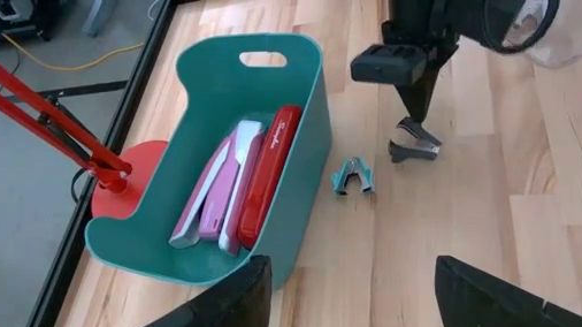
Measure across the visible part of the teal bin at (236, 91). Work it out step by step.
Actual size ≈ 28.8 cm
Edges: (178, 283), (257, 35)
Apparent size = √((257 − 178)² + (283 − 35)²) = 260 px
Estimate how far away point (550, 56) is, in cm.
44.2
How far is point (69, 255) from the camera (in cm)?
47.4
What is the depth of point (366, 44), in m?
0.528
